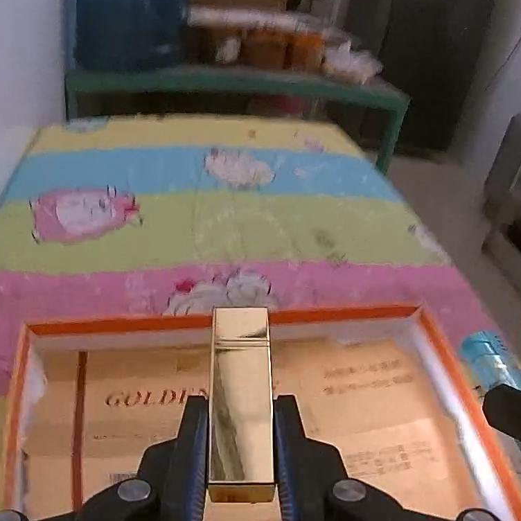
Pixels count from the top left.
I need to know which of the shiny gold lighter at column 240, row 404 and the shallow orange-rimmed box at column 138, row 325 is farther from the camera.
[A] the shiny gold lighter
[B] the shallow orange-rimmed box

B

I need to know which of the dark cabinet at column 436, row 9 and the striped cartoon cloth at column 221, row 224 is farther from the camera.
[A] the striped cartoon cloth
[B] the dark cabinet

B

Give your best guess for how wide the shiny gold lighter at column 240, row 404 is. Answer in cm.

1.8 cm.

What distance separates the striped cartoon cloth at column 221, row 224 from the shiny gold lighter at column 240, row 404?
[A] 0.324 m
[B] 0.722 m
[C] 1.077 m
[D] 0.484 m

A

